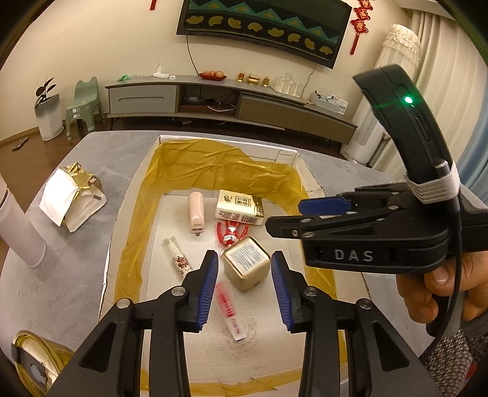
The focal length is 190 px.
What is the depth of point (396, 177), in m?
1.507
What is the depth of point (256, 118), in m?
1.396
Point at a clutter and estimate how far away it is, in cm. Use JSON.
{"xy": [239, 207], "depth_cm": 29.0}
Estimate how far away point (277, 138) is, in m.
1.624
